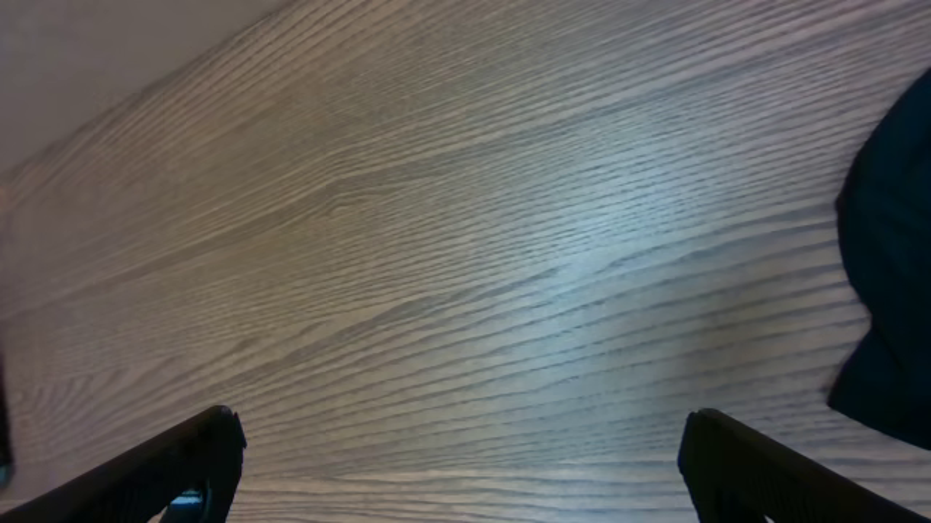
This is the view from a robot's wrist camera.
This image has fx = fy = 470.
Input: L/R offset to the black garment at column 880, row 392 from the tips?
Output: 8.1 in to the right.
Input: Please estimate how far the black garment lies ahead of the gripper tips along its pointing axis.
Output: 4.4 in.
